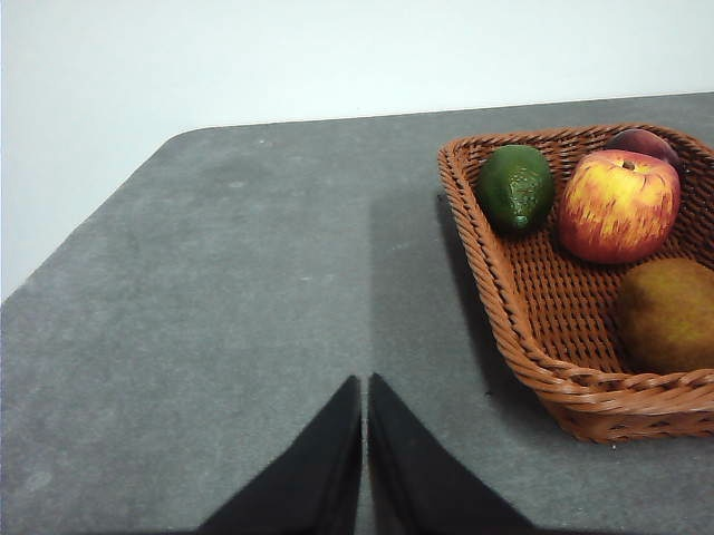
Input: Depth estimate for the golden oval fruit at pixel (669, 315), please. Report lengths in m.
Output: The depth of the golden oval fruit at pixel (669, 315) is 0.238 m.
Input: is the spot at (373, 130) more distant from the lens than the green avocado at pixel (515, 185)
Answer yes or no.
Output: yes
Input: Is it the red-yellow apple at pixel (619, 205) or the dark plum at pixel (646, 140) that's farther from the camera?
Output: In terms of distance to the camera, between the red-yellow apple at pixel (619, 205) and the dark plum at pixel (646, 140) the larger belongs to the dark plum.
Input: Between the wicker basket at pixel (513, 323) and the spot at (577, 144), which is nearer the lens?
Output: Comparing the spot at (577, 144) with the wicker basket at pixel (513, 323), the nearer to the camera is the wicker basket at pixel (513, 323).
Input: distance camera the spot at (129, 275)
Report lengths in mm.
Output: From where the picture was taken, the spot at (129, 275) is about 390 mm away.
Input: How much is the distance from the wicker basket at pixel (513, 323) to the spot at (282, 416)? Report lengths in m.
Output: The Euclidean distance from the wicker basket at pixel (513, 323) to the spot at (282, 416) measures 0.127 m.
